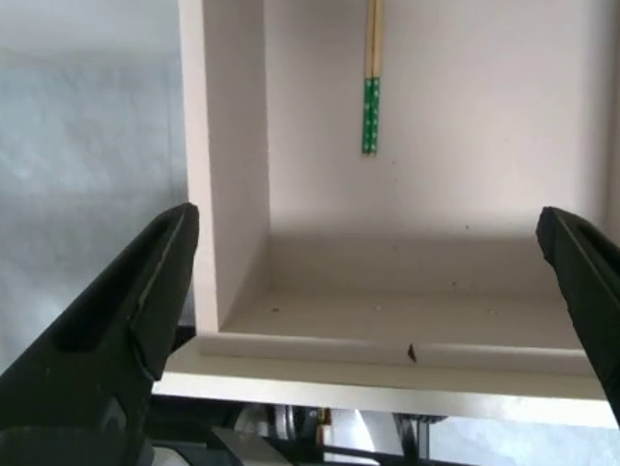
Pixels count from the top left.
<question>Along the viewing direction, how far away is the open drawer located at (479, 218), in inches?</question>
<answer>Maybe 16.5 inches.</answer>
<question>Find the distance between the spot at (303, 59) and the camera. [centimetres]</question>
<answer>Roughly 44.3 centimetres.</answer>
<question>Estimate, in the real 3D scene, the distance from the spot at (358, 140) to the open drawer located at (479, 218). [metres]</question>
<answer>About 0.138 metres.</answer>
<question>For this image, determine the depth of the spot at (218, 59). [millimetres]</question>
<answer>The spot at (218, 59) sits about 361 millimetres away.</answer>
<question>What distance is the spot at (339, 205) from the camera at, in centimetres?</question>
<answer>It's 45.3 centimetres away.</answer>
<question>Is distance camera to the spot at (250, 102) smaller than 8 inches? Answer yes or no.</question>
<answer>no</answer>
